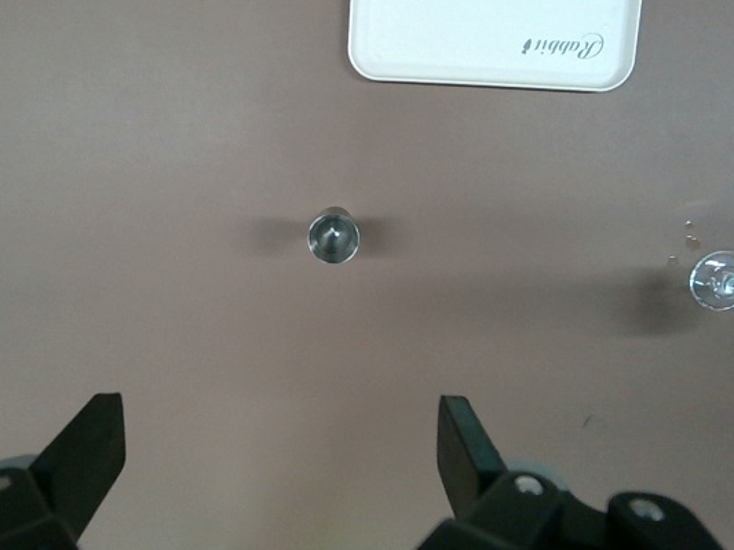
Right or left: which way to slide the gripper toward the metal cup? Right.
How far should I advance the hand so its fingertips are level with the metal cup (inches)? 13.6 in.
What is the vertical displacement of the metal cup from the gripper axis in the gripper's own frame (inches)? Up by 0.8 in.
